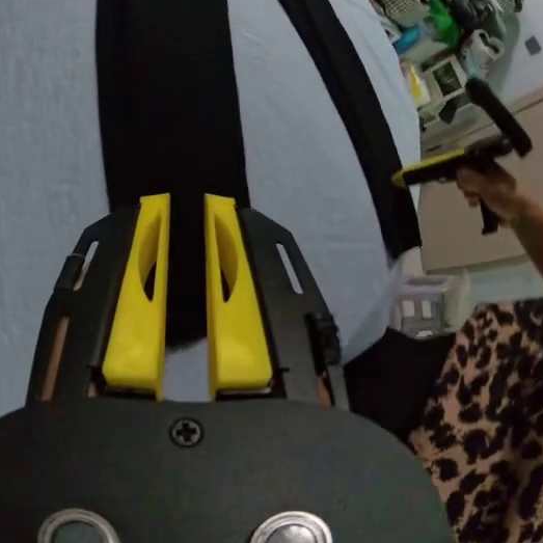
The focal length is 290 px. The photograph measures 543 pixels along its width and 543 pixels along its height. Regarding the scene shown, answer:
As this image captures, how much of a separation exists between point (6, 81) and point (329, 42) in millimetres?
640

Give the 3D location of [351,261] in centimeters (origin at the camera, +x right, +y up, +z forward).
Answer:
(13.9, 1.4, 51.6)

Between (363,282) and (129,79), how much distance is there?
49.5cm

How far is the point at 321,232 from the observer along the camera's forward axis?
1.534 feet

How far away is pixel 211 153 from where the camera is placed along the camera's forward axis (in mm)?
342

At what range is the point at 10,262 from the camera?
0.663 ft

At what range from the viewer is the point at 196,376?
12.87 inches

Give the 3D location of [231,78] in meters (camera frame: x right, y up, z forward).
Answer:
(-0.047, 0.281, 0.368)

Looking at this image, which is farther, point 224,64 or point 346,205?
point 346,205

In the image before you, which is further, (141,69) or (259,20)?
(259,20)

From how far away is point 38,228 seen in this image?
219mm

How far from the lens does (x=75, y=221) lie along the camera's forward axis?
0.24m

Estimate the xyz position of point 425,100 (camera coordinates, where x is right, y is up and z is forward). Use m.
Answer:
(1.525, 1.432, 2.285)

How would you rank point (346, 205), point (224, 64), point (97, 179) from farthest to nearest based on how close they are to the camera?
1. point (346, 205)
2. point (224, 64)
3. point (97, 179)

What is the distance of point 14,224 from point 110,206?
0.10m

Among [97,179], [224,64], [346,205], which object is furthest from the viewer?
[346,205]

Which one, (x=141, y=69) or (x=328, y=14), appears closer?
(x=141, y=69)

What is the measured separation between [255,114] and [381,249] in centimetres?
35.8

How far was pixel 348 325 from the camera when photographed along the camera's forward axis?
19.88 inches

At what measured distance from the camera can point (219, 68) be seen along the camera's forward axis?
13.97 inches

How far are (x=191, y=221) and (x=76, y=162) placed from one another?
0.15 m

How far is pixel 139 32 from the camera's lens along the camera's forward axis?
273mm

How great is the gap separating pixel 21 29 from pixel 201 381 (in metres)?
0.49
